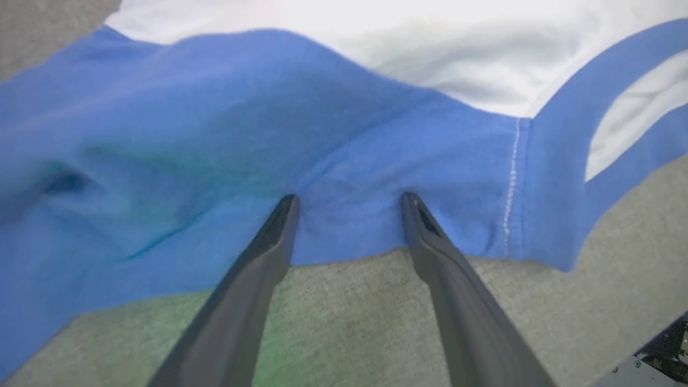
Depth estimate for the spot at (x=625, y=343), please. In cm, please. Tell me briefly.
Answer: The camera depth at the spot at (x=625, y=343) is 9.3 centimetres.
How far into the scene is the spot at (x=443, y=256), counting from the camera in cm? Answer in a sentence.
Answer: From the look of it, the spot at (x=443, y=256) is 7.6 centimetres from the camera.
